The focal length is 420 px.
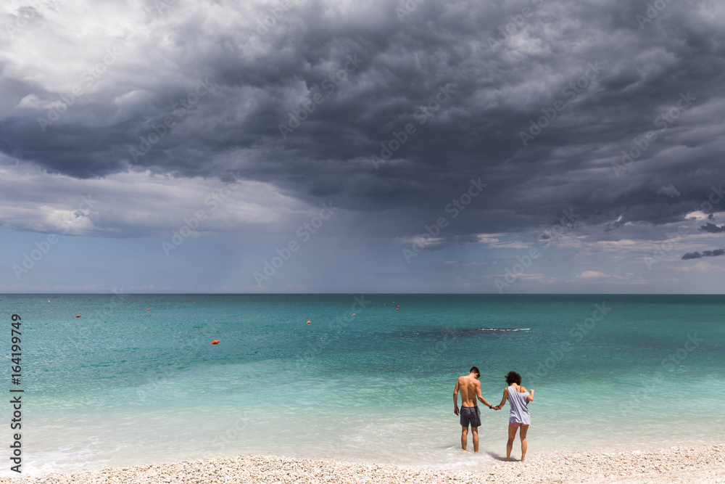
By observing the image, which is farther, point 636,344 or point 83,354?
point 636,344

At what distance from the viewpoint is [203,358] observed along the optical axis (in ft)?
99.4

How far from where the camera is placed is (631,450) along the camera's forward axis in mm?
11922

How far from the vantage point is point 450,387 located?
19766 mm

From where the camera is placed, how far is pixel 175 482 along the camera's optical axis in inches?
348

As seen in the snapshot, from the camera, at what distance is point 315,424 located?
14.5 meters

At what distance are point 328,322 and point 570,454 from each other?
57327 mm

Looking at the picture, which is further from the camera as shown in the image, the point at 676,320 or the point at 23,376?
the point at 676,320

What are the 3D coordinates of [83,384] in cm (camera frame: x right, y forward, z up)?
(-1385, 2100, -706)

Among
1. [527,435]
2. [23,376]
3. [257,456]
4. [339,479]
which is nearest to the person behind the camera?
[339,479]

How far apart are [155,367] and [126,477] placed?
1894 centimetres

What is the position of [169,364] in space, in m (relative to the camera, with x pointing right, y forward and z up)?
(-12.54, 27.42, -7.95)

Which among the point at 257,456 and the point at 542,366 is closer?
the point at 257,456

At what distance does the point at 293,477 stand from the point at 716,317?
96.1 metres

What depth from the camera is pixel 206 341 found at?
41.1 metres

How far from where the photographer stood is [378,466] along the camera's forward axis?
33.5 ft

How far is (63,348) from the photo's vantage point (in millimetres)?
34938

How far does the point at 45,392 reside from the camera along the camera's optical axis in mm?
18938

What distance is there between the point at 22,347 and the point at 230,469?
36618 millimetres

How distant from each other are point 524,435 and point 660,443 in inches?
198

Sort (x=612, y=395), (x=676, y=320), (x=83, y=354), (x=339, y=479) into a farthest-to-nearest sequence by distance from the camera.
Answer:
(x=676, y=320) > (x=83, y=354) > (x=612, y=395) > (x=339, y=479)

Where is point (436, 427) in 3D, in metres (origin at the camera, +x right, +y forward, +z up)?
(2.42, 13.88, -6.09)

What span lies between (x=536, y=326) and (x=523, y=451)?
2068 inches
